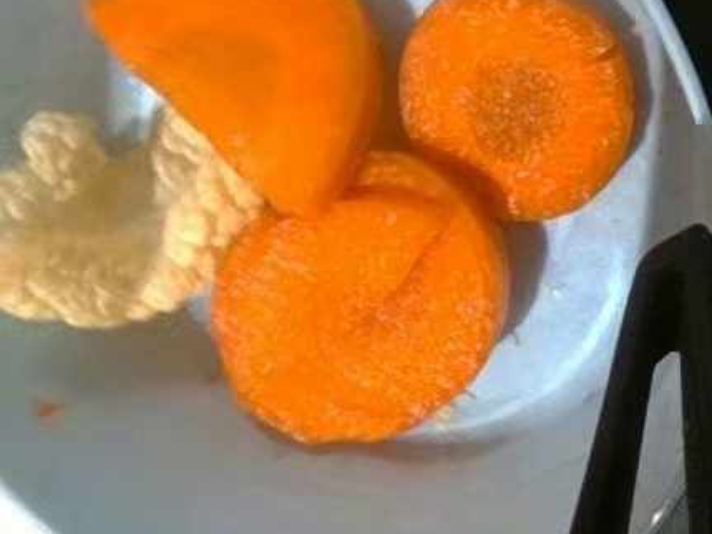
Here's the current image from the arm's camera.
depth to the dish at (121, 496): 17.3 centimetres
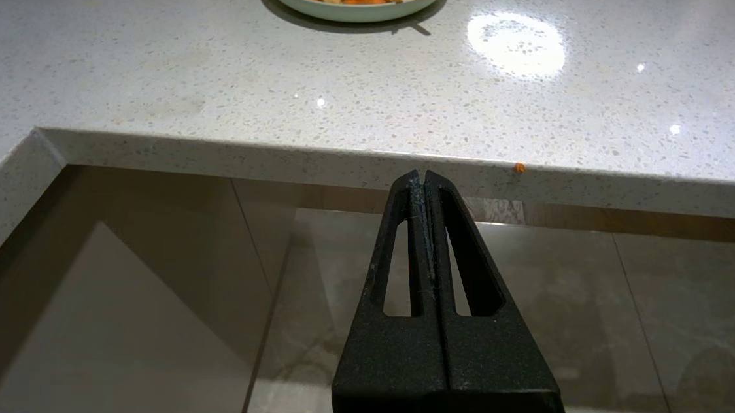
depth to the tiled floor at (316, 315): 115.1 centimetres
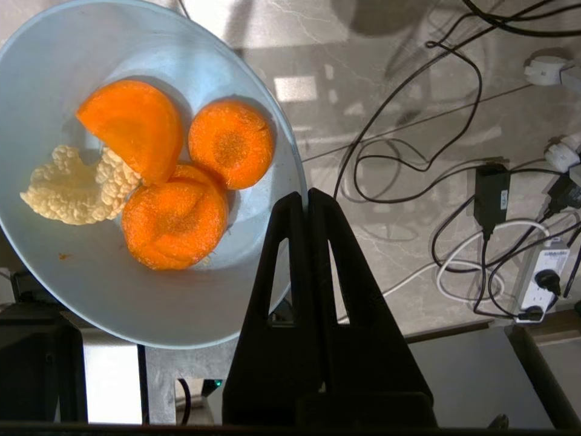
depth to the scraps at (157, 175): 14.3 centimetres
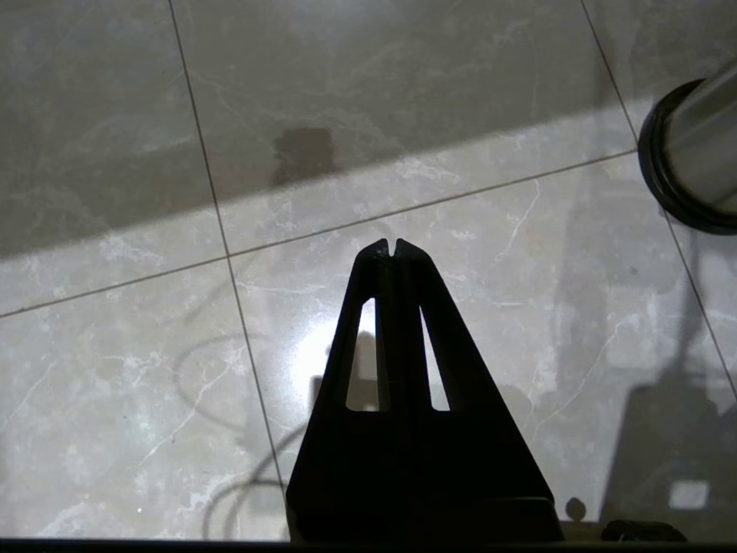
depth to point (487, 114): 75.2 centimetres
